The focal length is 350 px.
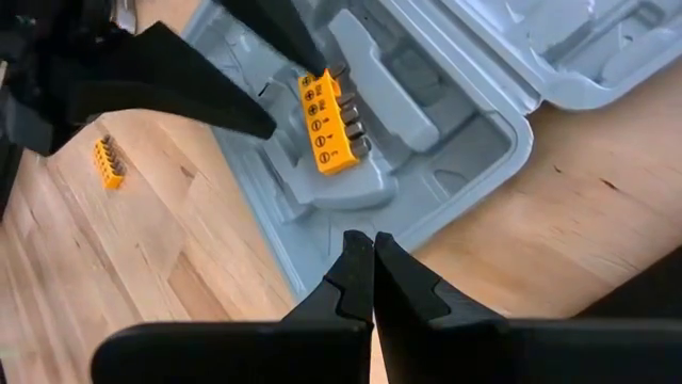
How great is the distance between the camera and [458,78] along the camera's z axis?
128 millimetres

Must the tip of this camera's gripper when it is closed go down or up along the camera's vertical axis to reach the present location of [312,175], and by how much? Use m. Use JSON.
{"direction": "up", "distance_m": 0.027}

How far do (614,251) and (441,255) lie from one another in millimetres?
61

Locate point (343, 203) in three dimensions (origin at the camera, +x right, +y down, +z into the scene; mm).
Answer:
(1, 4, 158)

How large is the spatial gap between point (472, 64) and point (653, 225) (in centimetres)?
8.1

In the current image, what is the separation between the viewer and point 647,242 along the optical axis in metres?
0.115

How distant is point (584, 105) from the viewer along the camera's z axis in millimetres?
106

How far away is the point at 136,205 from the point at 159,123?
72 mm

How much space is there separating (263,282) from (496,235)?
13.3cm

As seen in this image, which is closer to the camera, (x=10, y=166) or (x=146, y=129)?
(x=146, y=129)

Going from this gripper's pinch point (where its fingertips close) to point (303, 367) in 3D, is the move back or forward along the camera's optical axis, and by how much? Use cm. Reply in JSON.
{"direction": "back", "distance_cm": 7.5}

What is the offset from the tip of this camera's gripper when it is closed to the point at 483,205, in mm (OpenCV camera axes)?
(48, -14, 34)

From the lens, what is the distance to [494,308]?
138mm

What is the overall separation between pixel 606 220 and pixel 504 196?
0.034m

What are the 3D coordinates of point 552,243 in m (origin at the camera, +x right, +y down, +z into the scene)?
(0.079, 0.019, 0.129)

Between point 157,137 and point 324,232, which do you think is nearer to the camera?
point 324,232

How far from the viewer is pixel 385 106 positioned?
15.0cm

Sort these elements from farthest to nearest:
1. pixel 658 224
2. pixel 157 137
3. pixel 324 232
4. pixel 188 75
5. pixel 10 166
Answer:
1. pixel 10 166
2. pixel 157 137
3. pixel 324 232
4. pixel 188 75
5. pixel 658 224

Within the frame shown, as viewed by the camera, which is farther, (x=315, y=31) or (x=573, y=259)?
(x=315, y=31)

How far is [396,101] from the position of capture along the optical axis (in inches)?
5.81

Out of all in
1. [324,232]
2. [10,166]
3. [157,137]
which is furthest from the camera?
[10,166]

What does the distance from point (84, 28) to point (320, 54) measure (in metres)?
0.093

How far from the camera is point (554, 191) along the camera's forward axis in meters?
0.130

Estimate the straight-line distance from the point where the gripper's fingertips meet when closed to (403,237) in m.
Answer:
0.028

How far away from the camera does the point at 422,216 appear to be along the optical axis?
0.147m

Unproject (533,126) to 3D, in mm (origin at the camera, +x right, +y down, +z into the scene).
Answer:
(76, -27, 136)

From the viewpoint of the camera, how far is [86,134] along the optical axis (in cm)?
35.6
